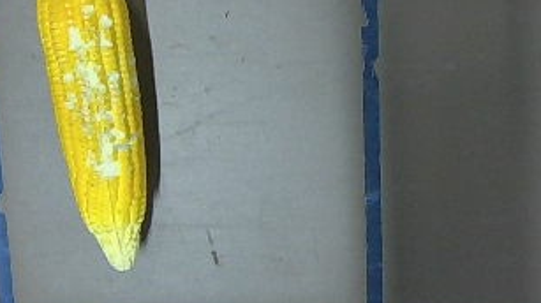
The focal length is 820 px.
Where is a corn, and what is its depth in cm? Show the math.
Pixel: (81, 7)
Edge pixels: (57, 127), (140, 113)
Span in the image = sqrt((140 - 57)**2 + (127 - 113)**2) = 84 px
True span ~ 4.7 cm
Distance from the camera = focal length * true span / span in the image = 820 * 4.7 / 84 = 45.9 cm
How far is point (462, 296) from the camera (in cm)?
52.3
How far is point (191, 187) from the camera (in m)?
0.514
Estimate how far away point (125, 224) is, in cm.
47.8
